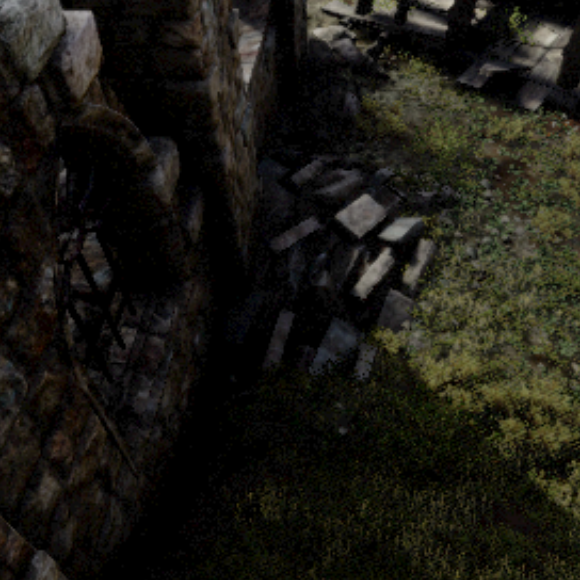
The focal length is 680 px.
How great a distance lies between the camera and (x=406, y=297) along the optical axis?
9162 mm

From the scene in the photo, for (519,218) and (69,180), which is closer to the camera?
(69,180)

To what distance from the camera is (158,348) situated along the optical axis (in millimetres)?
6869

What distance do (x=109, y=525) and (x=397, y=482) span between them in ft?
9.84

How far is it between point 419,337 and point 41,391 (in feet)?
18.1

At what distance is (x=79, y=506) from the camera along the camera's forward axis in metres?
5.22

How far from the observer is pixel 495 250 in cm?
977

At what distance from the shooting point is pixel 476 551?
6398 millimetres

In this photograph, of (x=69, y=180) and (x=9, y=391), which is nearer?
(x=9, y=391)

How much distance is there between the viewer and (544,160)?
36.3 feet

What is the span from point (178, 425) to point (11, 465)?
3374 mm

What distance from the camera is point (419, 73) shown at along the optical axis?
1322 cm

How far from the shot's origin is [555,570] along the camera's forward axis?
6043mm

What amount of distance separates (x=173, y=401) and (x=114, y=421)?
147 centimetres

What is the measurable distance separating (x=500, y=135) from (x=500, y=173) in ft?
3.25

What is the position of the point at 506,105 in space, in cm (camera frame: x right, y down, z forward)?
(396, -342, 1221)

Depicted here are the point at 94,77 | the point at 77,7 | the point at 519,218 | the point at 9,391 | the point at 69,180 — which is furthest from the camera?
the point at 519,218

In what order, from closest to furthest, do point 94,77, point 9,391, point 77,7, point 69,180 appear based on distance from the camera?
point 9,391
point 94,77
point 69,180
point 77,7

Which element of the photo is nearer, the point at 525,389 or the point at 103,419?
the point at 103,419

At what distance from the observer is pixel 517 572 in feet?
19.6

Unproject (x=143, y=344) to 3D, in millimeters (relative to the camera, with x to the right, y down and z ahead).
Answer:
(-1437, 479, 6840)

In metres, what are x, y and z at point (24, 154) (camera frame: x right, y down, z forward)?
(-1.54, -0.79, 3.83)

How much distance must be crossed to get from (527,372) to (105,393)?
4813mm
